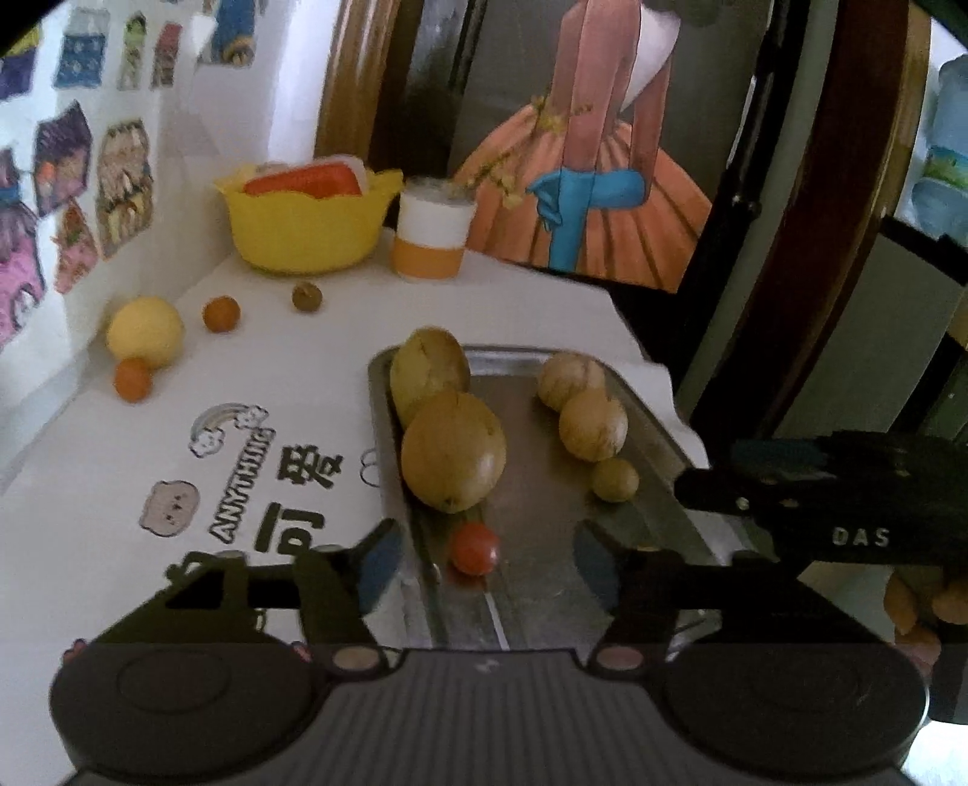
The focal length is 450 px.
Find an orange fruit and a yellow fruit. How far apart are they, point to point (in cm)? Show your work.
Orange fruit: pixel (132, 375), depth ≈ 23.3 cm
Yellow fruit: pixel (455, 446), depth ≈ 22.2 cm
Gap across the image ≈ 22.8 cm
Depth gap = 23.3 - 22.2 = 1.1 cm
Total distance = sqrt(gap across the image^2 + depth gap^2) = sqrt(22.8^2 + 1.1^2) = 22.8 cm
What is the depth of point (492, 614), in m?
0.197
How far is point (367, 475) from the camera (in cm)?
25.0
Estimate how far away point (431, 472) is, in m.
0.219
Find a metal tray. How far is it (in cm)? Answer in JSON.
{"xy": [536, 601], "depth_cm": 20.7}
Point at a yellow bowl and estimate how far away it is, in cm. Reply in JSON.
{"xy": [287, 233], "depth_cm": 37.3}
